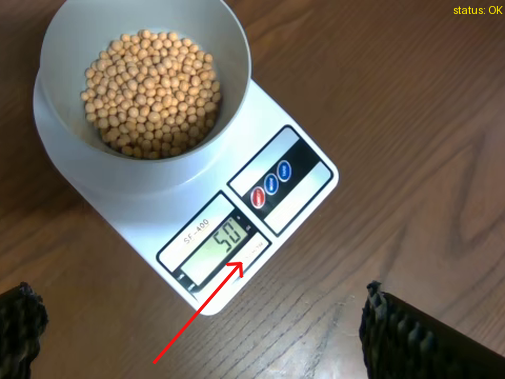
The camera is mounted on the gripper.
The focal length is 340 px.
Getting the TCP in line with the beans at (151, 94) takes 1.4 in left and 1.2 in up.
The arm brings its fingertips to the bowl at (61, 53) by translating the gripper 3.3 in left, 2.2 in up and 5.7 in forward.
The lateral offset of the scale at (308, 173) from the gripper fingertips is 3.1 in right.
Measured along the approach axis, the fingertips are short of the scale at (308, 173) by 6.7 in.
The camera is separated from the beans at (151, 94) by 8.7 in.
